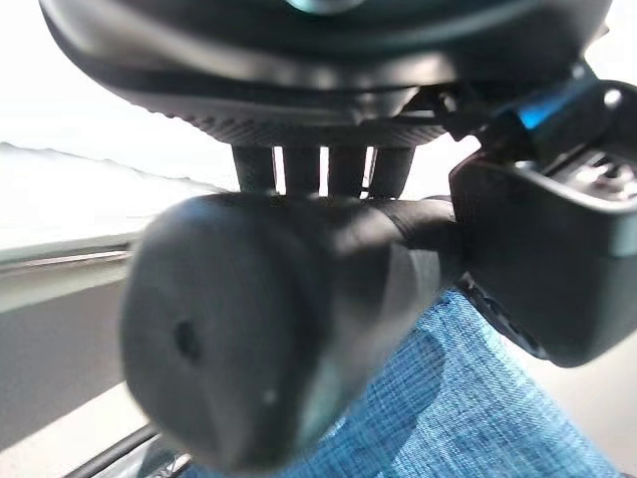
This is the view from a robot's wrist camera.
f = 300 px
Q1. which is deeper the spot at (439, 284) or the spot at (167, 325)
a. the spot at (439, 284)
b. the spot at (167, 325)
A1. a.

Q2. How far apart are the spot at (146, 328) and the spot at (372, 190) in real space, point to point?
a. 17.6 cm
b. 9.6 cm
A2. b.

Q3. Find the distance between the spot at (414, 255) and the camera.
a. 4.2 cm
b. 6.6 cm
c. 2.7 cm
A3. b.

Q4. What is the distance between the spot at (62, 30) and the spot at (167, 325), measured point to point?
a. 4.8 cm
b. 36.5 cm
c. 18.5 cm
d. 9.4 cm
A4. a.

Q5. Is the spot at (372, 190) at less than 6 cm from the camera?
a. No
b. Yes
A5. a.

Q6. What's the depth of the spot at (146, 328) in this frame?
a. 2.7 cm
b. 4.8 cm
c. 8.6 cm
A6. b.

